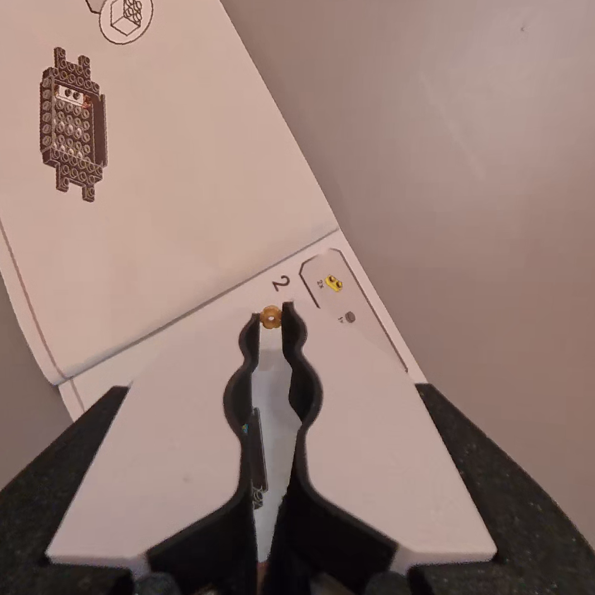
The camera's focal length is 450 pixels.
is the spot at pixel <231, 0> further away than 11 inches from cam No
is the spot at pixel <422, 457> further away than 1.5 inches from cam Yes
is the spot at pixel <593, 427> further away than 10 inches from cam No
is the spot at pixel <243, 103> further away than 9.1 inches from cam No
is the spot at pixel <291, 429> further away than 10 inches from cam No
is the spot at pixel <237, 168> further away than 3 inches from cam Yes
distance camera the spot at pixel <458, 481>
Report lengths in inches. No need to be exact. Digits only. 3
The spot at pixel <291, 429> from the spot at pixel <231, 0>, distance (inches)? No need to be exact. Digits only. 7
